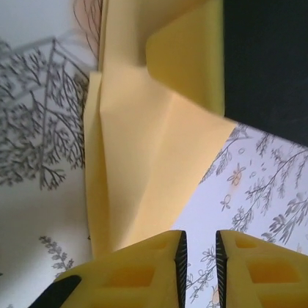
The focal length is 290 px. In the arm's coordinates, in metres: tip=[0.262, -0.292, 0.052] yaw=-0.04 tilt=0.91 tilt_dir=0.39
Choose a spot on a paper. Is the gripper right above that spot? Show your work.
Paper: pixel (143, 145)
Going straight down, the gripper lands at: (131, 214)
Offset right in the image ≈ 0.006 m
Offset up in the image ≈ 0.028 m
Image right, in the arm's axes = (cos(yaw), sin(yaw)) = (cos(-0.04), sin(-0.04)) = (0.999, -0.040)
Image up, in the arm's axes = (-sin(yaw), cos(yaw)) = (0.040, 0.999)
Move = offset right * image right + offset up * image up = 0.006 * (0.999, -0.040) + 0.028 * (0.040, 0.999) = (0.007, 0.028) m
Target = tip + move = (0.262, -0.292) + (0.007, 0.028) = (0.269, -0.264) m
Length of the move = sqrt(0.007^2 + 0.028^2) = 0.029 m
Lined up (within 0.02 m)? 0.029 >= 0.02, so no
